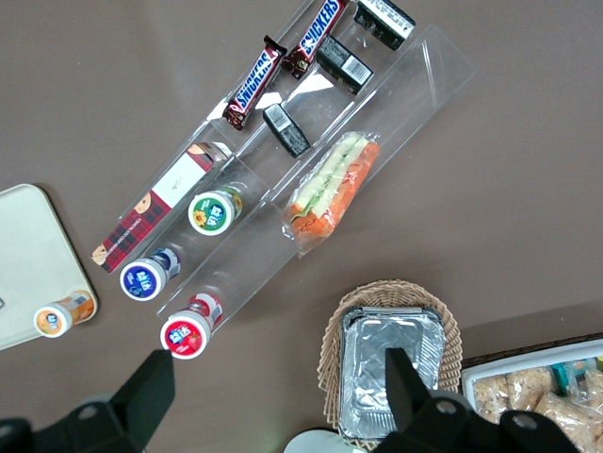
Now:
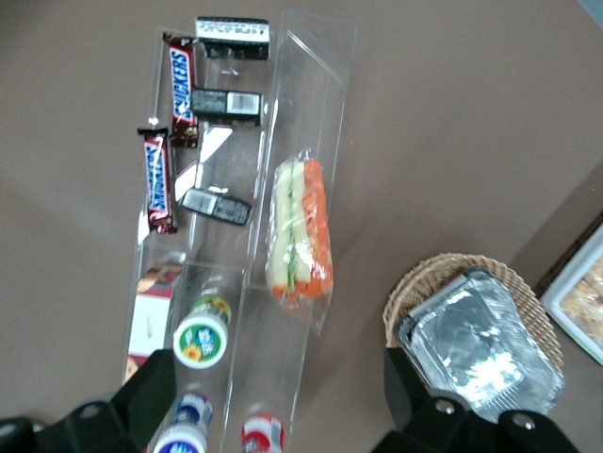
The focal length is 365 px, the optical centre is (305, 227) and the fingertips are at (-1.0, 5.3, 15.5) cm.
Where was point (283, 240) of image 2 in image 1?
[319, 180]
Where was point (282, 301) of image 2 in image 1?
[285, 227]
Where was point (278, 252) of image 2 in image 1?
[311, 185]
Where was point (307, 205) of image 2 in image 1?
[351, 170]
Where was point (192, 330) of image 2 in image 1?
[210, 202]
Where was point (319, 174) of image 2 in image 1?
[374, 157]
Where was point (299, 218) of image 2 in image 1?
[339, 174]
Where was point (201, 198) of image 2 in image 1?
[279, 116]
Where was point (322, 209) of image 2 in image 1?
[359, 181]
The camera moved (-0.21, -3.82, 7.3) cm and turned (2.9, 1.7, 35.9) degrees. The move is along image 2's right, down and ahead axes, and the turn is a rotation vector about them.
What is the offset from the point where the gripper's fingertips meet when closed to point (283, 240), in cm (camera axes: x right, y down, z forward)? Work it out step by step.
In image 1: (319, 180)
Lens distortion: small
Without the rotation = (319, 180) rotated by (-2.9, -1.7, -35.9) degrees = (284, 201)
Disparity in y = 201 - 240 = -39 px
Pixels from centre = 201 - 227 = -26 px
Depth = (focal length * move down - pixels from centre * move ahead) / disparity = (365 * (-3.82) - (-26) * 7.3) / (-39) = (-1394.3 - (-189.8)) / (-39) = -1204.5 / (-39) = 30.9 cm
Right of the camera = (x - centre x) * depth / focal length = (283 - 305) * 30.9 / 365 = -1.9 cm
Down from the camera = (y - centre y) * depth / focal length = (240 - 227) * 30.9 / 365 = 1.1 cm
From the fingertips = (right, down, depth) - fingertips = (-1.9, 1.1, 30.9) - (-1.0, 5.3, 15.5) = (-0.9, -4.2, 15.4) cm
Would closing now pinch that exact spot? no
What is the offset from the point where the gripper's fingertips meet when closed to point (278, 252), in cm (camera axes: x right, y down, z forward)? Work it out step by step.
In image 1: (311, 185)
Lens distortion: small
Without the rotation = (311, 185) rotated by (-2.9, -1.7, -35.9) degrees = (281, 210)
Disparity in y = 210 - 252 = -42 px
Pixels from centre = 210 - 227 = -17 px
Depth = (focal length * move down - pixels from centre * move ahead) / disparity = (365 * (-3.82) - (-17) * 7.3) / (-42) = (-1394.3 - (-124.1)) / (-42) = -1270.2 / (-42) = 30.2 cm
Right of the camera = (x - centre x) * depth / focal length = (278 - 305) * 30.2 / 365 = -2.2 cm
Down from the camera = (y - centre y) * depth / focal length = (252 - 227) * 30.2 / 365 = 2.1 cm
From the fingertips = (right, down, depth) - fingertips = (-2.2, 2.1, 30.2) - (-1.0, 5.3, 15.5) = (-1.2, -3.2, 14.7) cm
Would closing now pinch that exact spot? no
